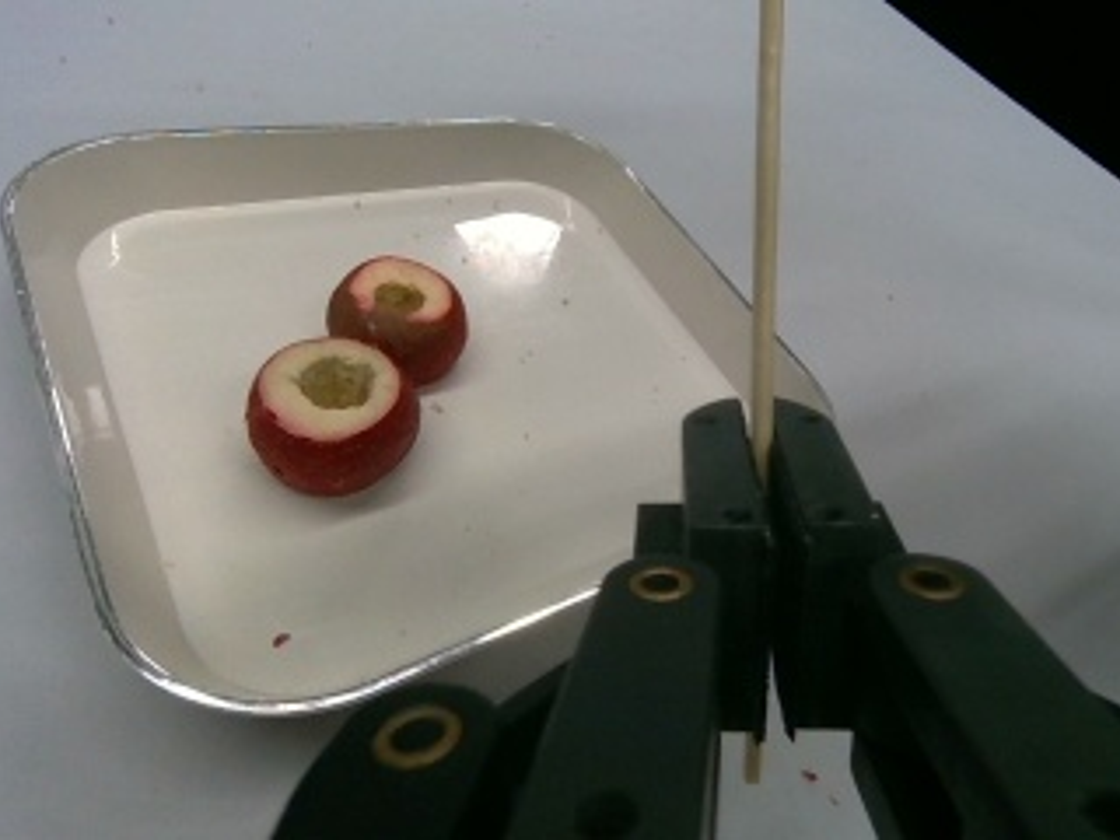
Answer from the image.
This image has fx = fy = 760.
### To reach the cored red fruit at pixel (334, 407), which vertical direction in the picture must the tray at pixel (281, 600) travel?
up

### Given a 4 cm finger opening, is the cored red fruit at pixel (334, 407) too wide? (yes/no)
no

